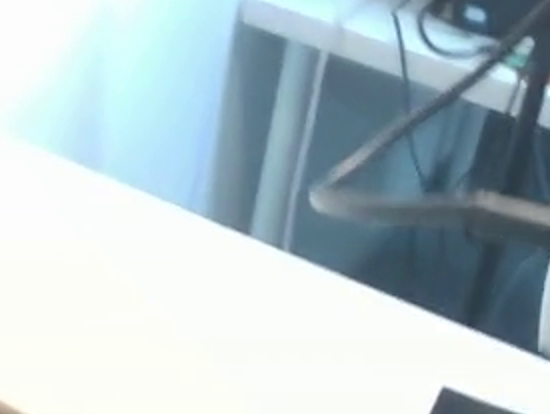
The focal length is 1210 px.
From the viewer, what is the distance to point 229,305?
82.9 cm

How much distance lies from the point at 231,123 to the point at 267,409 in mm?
782

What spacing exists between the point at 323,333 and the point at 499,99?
538mm

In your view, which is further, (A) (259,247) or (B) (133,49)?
(B) (133,49)

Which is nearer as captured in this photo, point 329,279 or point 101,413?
point 101,413

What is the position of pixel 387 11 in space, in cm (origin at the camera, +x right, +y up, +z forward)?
(12.4, 21.9, 140.0)

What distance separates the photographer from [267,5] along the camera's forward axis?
1372 mm

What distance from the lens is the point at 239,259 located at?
88.1 centimetres

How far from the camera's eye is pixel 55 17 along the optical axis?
1.08 m

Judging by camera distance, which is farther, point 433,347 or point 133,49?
point 133,49

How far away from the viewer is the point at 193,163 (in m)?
1.44

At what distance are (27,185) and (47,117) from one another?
0.675ft

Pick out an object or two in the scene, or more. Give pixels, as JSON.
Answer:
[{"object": "cluttered desk", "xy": [533, 31]}]

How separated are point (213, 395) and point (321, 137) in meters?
0.84

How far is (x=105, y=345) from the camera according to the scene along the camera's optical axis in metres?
0.77

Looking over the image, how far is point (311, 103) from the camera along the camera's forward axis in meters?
1.49

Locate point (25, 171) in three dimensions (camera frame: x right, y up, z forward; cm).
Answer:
(-19.4, 2.8, 94.1)

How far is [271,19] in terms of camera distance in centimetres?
137.6
